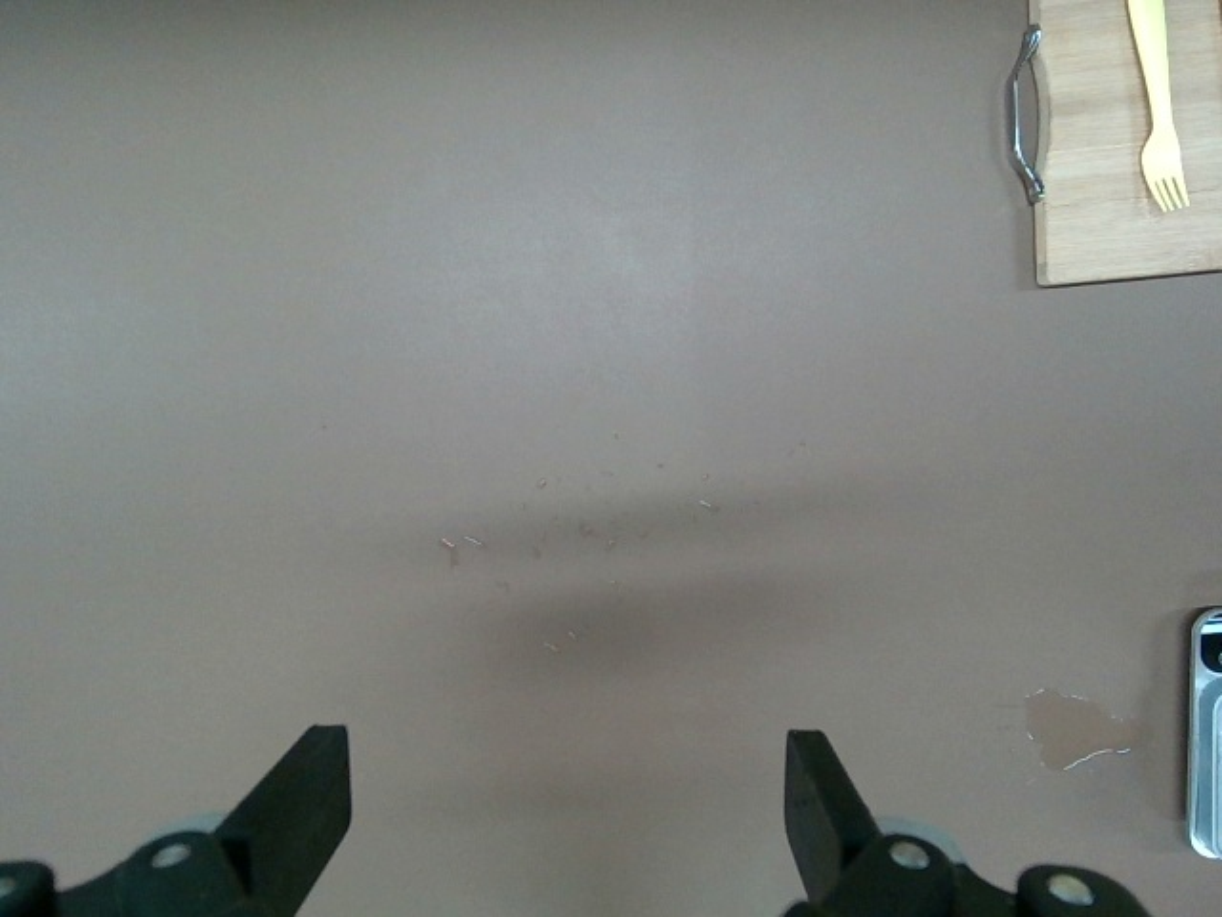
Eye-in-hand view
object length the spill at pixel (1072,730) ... 9 cm
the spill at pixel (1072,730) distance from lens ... 59 cm
